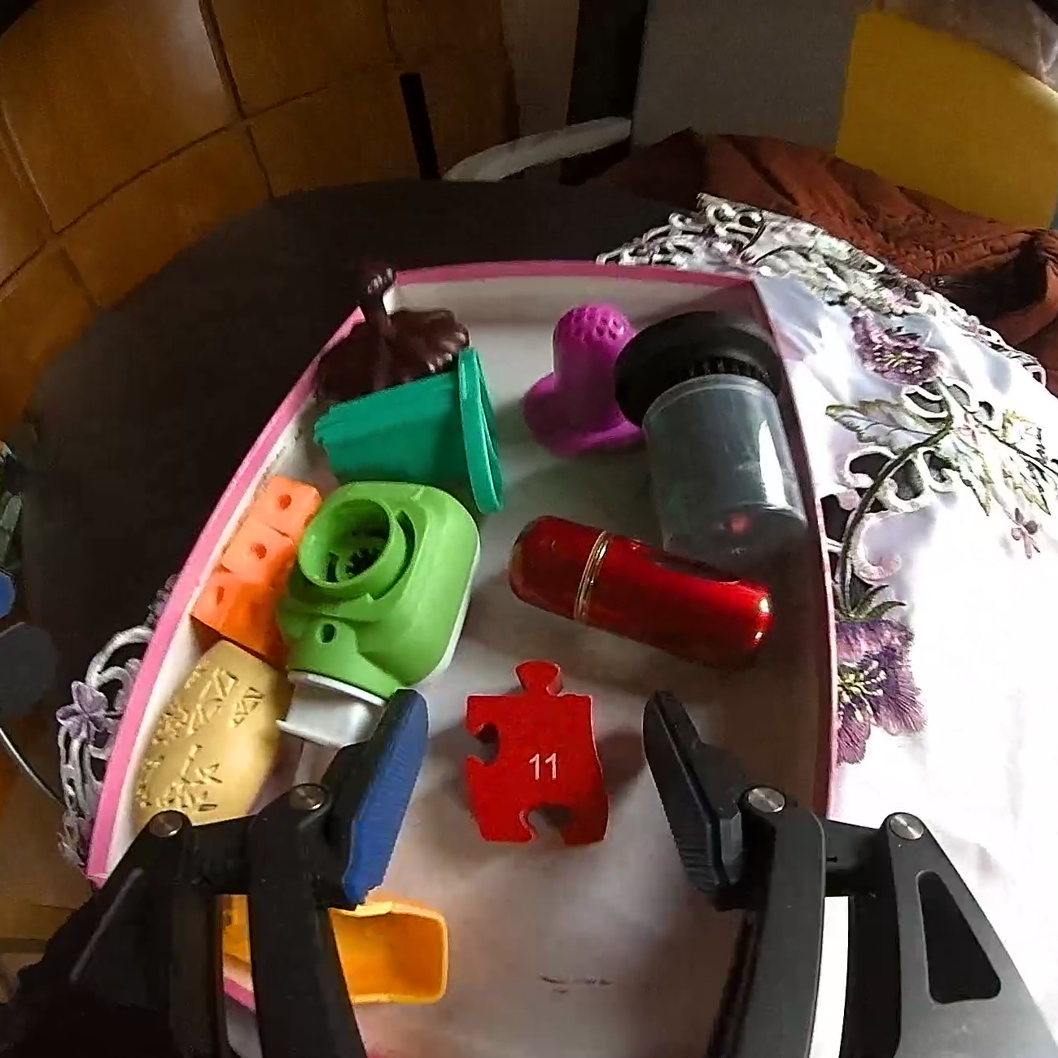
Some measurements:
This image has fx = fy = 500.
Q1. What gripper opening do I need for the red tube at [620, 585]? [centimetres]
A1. Around 2.3 centimetres, I'd say.

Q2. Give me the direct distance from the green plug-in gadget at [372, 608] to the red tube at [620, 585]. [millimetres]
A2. Around 60 millimetres, point to point.

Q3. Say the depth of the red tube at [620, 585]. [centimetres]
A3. Estimated at 12.2 centimetres.

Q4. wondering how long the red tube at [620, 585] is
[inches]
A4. Best guess, 2.7 inches.

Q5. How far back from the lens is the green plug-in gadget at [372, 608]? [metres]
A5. Estimated at 0.113 metres.

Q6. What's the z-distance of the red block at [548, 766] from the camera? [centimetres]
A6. It's about 11.2 centimetres away.

